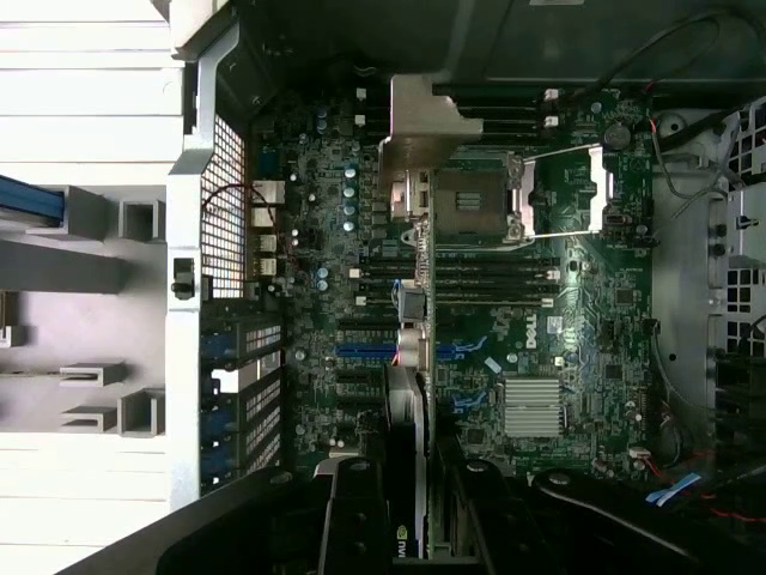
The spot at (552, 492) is 285mm above the table.
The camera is 385mm above the table.
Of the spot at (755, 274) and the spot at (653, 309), the spot at (653, 309) is lower.
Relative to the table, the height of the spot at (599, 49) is 69mm.
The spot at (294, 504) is 285mm above the table.
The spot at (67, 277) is 68mm above the table.
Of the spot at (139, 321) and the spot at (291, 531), the spot at (291, 531) is higher.
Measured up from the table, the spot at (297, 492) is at 285mm.
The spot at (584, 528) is 289mm above the table.
